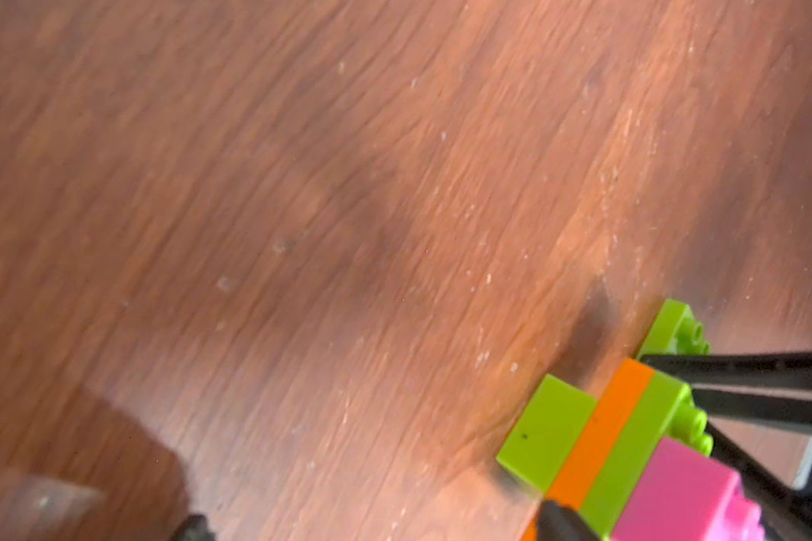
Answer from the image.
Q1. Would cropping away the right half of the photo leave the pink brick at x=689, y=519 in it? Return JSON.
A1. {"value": "no"}

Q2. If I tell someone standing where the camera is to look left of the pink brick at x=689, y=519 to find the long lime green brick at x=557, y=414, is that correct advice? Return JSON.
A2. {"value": "yes"}

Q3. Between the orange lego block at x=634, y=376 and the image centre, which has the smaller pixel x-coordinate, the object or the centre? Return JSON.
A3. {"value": "the centre"}

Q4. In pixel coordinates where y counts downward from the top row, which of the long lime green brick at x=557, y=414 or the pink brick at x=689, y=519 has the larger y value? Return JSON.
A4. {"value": "the pink brick"}

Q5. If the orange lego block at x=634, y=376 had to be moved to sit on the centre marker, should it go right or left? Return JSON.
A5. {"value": "left"}

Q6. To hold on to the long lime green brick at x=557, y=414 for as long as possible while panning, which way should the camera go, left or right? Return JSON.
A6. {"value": "right"}

